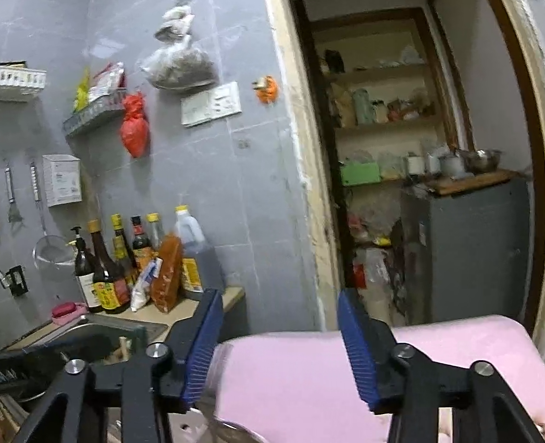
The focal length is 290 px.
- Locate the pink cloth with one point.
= (345, 383)
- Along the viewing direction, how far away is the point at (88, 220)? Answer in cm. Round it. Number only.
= 86
